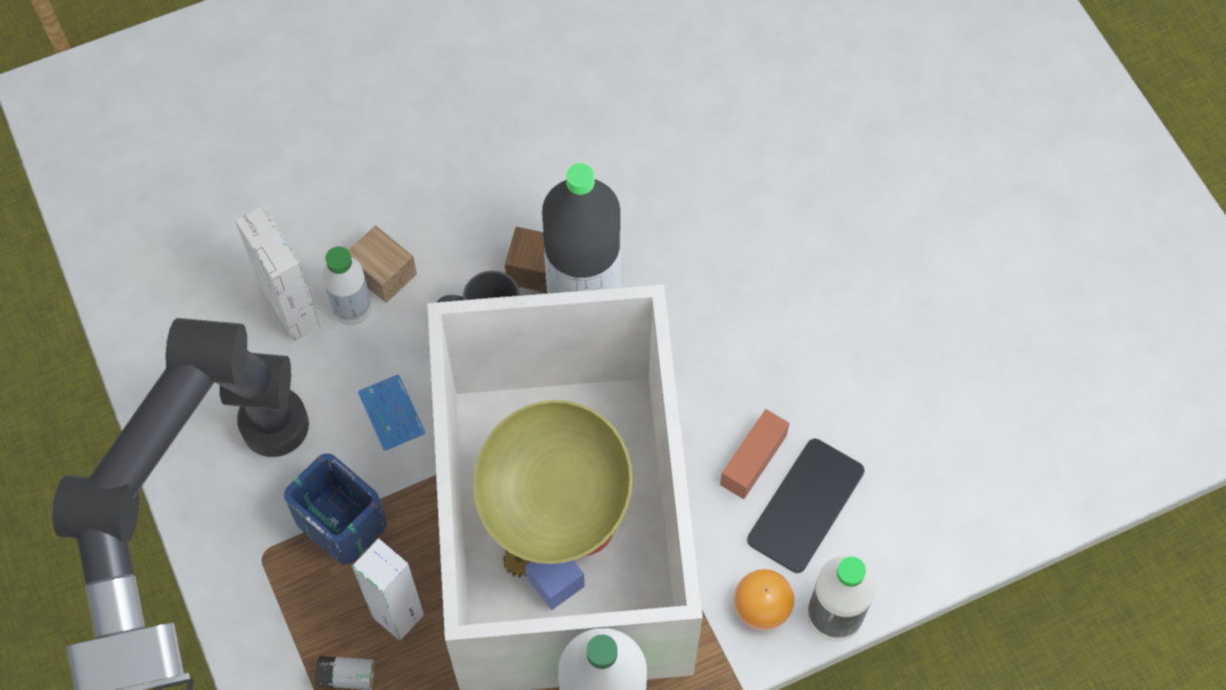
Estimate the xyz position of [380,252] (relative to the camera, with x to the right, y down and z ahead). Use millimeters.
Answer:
(-282, -112, 2218)

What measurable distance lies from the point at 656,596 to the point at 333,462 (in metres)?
0.40

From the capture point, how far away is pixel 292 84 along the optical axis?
7.809 ft

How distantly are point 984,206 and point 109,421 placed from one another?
155.6cm

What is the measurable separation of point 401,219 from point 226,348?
0.53 m

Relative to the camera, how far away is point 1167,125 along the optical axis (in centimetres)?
332.9

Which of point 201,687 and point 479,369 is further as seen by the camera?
point 201,687

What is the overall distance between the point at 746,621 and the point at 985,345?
1.542ft

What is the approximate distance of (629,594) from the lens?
208.2 centimetres

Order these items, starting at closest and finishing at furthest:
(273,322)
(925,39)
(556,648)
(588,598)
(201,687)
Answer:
(556,648)
(588,598)
(273,322)
(925,39)
(201,687)

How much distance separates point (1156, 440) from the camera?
2.17 m

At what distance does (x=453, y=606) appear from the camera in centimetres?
185.1

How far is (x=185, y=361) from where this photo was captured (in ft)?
5.92

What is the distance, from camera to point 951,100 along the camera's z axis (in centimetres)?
237.1

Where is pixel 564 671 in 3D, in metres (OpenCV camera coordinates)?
(-0.048, 0.321, 1.797)

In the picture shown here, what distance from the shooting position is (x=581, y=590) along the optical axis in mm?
2084

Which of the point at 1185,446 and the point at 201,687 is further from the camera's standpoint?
the point at 201,687
